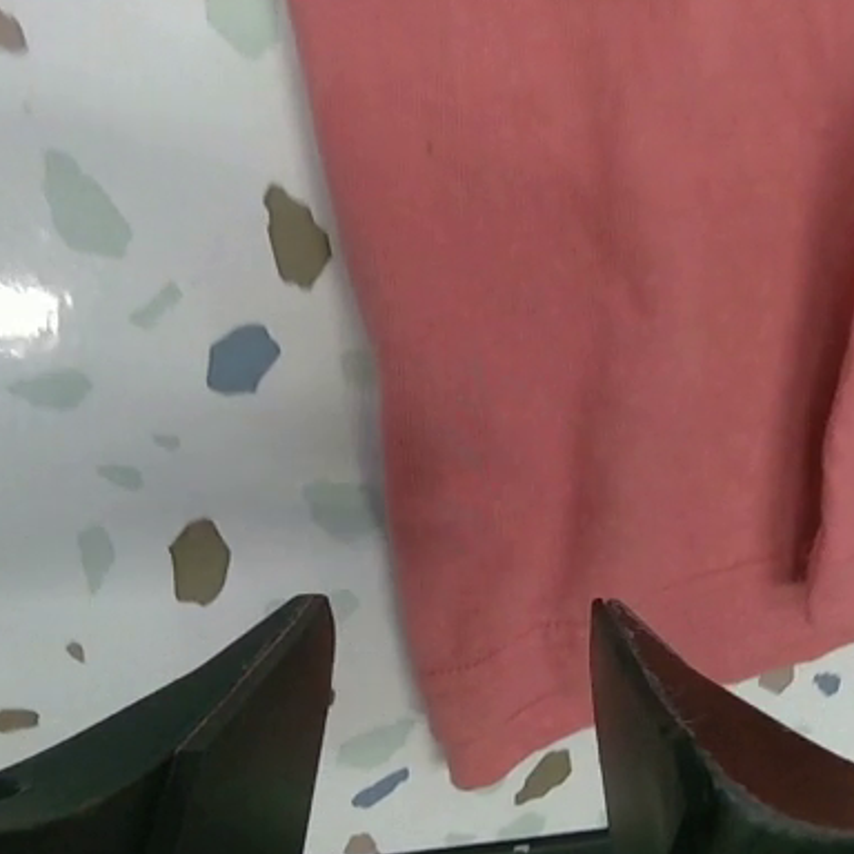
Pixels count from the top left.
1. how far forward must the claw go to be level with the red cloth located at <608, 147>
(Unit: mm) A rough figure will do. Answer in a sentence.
Only counting the approach direction, the red cloth located at <608, 147> is forward of the fingertip plane by 84 millimetres.
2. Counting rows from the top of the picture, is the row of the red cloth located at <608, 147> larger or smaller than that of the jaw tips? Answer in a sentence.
The row number is smaller for the red cloth located at <608, 147>.
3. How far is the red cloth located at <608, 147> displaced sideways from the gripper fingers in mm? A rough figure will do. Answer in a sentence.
The horizontal offset in the image from the tool tip to the red cloth located at <608, 147> is 29 millimetres right.
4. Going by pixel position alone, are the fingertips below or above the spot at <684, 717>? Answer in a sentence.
The fingertips appear above the spot at <684, 717> in the picture.
